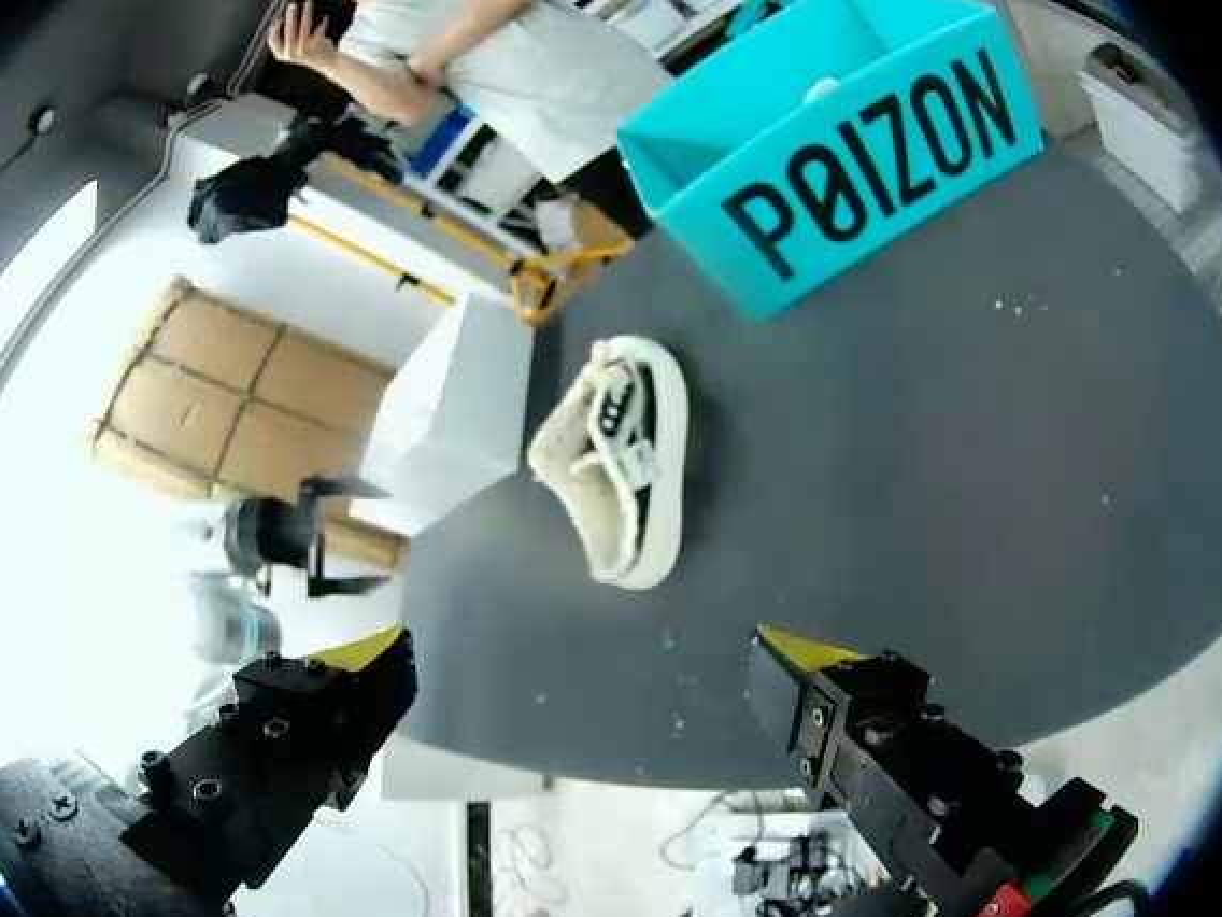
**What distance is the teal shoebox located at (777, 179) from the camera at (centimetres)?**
26.7

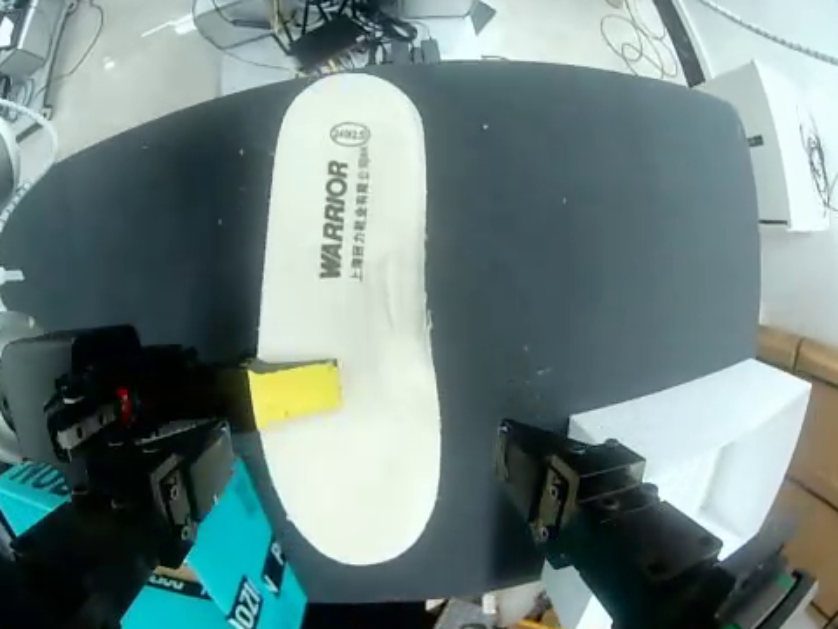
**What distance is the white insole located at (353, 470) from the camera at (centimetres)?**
15.9

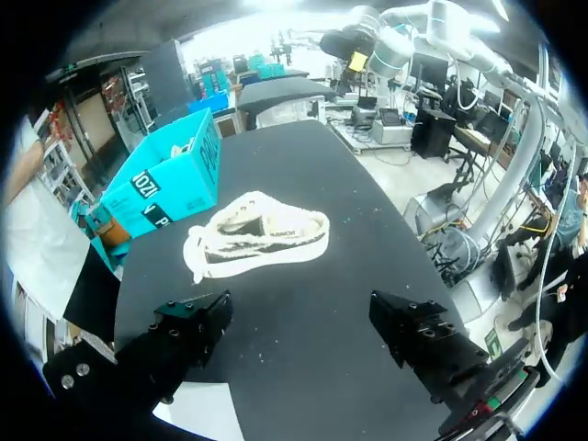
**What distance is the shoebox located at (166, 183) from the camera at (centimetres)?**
32.7

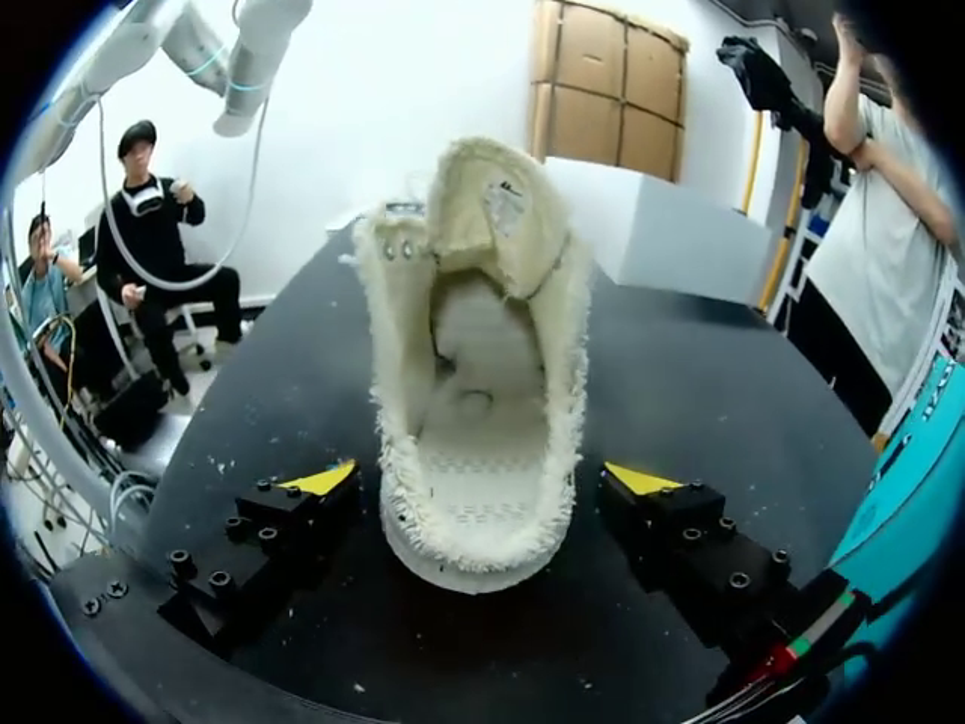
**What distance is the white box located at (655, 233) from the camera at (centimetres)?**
32.3

